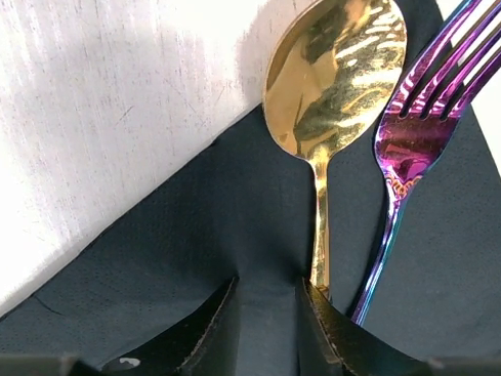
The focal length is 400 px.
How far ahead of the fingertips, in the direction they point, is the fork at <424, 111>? Approximately 2.6 cm
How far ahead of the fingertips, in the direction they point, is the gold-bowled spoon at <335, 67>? Approximately 2.2 cm
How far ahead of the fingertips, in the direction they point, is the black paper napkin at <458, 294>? Approximately 1.1 cm
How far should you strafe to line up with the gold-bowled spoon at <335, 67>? Right 1.9 cm
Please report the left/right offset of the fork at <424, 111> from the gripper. Right 4.9 cm
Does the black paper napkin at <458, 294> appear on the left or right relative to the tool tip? Right
